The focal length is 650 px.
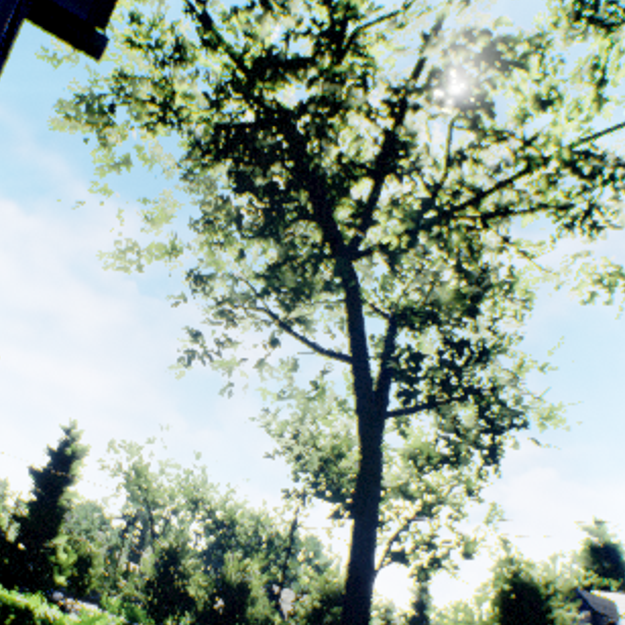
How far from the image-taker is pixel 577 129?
469 inches

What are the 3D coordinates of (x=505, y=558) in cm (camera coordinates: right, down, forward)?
(470, 629, 1678)

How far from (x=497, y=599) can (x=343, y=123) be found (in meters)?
12.2

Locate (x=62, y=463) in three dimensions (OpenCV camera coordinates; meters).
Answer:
(-19.39, 11.66, 46.60)

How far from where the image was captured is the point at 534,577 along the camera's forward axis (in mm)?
16329

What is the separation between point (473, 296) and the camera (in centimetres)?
2068

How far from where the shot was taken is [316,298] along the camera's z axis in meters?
24.3

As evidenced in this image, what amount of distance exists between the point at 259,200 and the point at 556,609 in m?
12.7

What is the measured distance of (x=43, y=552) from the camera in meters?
42.9

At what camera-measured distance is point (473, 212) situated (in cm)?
1704

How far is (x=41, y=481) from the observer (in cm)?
4502

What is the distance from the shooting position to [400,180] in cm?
1421

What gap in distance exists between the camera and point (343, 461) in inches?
1934

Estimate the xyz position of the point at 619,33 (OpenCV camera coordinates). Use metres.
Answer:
(5.13, -4.68, 13.60)

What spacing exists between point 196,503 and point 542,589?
44.9m
